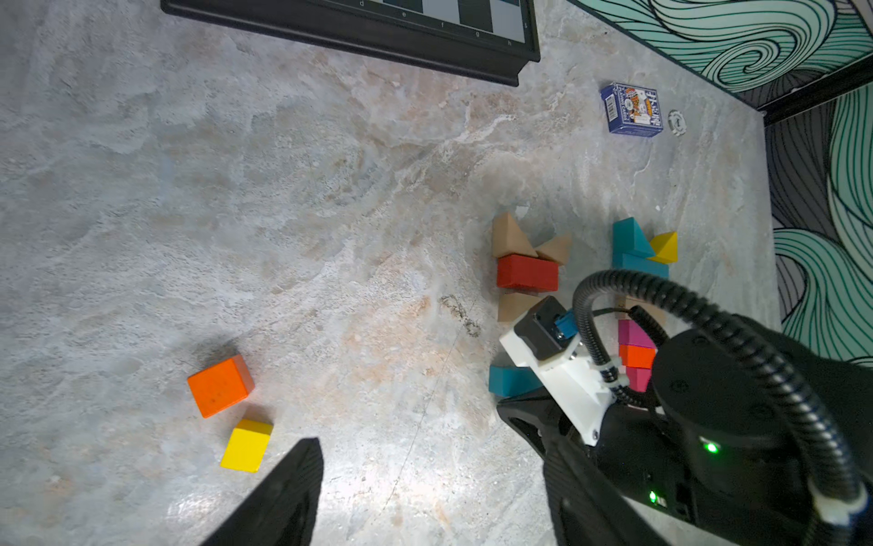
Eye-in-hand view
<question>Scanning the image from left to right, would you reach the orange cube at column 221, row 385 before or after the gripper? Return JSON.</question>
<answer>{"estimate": "before"}</answer>
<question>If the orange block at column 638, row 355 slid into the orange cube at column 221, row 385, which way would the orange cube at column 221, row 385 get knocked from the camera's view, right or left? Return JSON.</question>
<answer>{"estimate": "left"}</answer>
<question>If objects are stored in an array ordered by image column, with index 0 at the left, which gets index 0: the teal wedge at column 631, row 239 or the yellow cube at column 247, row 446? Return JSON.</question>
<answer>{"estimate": "the yellow cube"}</answer>
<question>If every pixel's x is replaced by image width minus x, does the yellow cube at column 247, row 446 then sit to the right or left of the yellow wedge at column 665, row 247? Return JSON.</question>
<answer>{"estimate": "right"}</answer>
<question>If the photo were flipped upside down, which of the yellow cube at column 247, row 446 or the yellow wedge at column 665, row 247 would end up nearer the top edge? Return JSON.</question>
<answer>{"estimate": "the yellow cube"}</answer>
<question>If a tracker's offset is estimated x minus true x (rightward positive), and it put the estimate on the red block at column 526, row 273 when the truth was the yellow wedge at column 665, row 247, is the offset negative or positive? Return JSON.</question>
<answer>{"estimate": "negative"}</answer>
